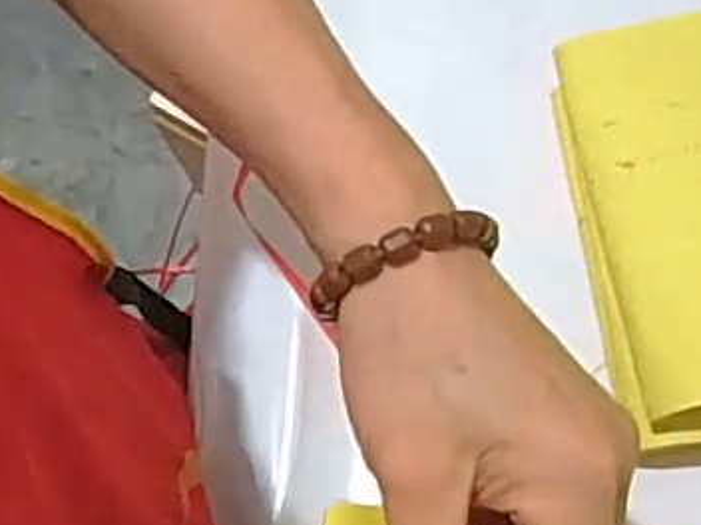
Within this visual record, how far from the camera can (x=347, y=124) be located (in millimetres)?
277

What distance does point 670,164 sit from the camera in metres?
0.420

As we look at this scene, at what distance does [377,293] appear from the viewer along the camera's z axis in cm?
26.7

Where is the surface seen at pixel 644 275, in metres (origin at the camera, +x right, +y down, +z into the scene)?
(0.109, 0.005, 0.406)

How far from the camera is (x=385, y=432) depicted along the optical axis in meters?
0.258

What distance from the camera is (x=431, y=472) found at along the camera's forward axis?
0.252 meters

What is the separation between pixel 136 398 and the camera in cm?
31.6

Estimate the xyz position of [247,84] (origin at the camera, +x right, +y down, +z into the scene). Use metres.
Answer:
(-0.026, -0.045, 0.281)

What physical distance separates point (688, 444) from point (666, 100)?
0.438 feet

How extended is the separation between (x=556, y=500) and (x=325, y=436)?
0.197m

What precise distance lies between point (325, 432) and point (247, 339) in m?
0.050

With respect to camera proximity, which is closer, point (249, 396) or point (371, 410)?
point (371, 410)

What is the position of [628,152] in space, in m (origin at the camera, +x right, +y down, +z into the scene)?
(0.107, -0.043, 0.425)

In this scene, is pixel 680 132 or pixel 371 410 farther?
pixel 680 132

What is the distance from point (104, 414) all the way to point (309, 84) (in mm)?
98

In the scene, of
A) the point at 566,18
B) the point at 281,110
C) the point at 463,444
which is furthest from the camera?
the point at 566,18

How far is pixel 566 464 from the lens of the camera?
24.6cm

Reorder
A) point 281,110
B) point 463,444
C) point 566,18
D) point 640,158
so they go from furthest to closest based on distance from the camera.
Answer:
point 566,18 > point 640,158 > point 281,110 > point 463,444

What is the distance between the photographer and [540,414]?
0.251 m

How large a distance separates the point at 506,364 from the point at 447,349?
15 mm

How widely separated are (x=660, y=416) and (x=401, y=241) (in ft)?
0.566

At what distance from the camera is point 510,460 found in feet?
0.816

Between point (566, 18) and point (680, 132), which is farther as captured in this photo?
point (566, 18)
